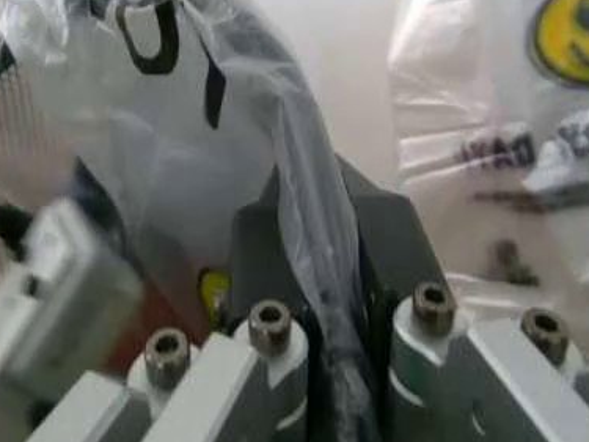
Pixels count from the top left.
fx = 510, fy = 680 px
[request] Tell me the distance from the camera to the surface at (545, 283).
Options: 15.2 inches | 10.1 inches | 6.7 inches
[reply] 15.2 inches
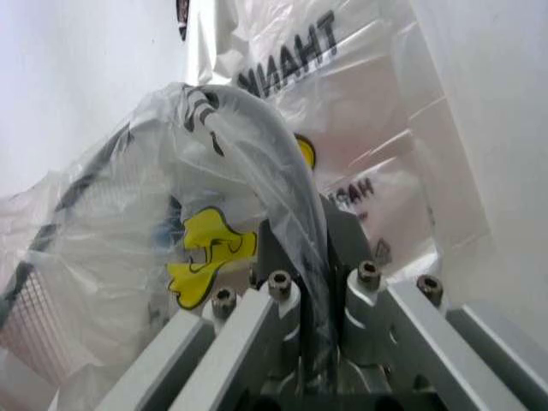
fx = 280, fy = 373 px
[request] Tell me the distance from the camera to the surface at (315, 122).
Options: 13.3 inches | 6.2 inches | 2.9 inches
[reply] 13.3 inches
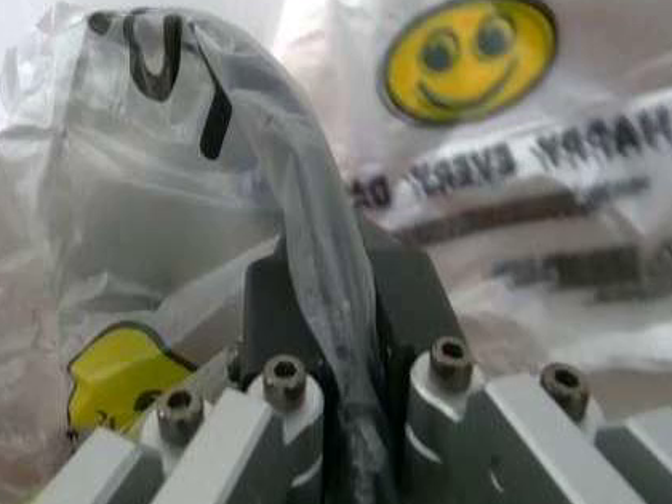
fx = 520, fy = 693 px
[request] Tell me the distance from the camera to the surface at (253, 351).
Options: 3.8 inches | 7.1 inches
[reply] 3.8 inches
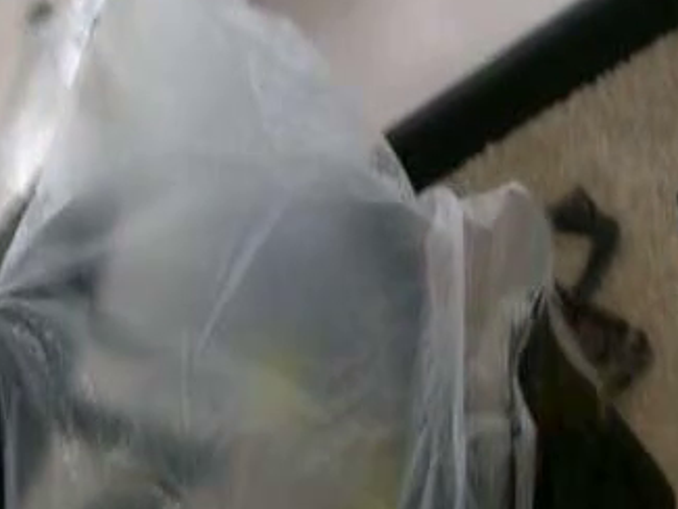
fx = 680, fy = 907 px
[request] Tell me the distance from the camera to the surface at (624, 1).
Options: 10.7 inches | 16.6 inches
[reply] 16.6 inches
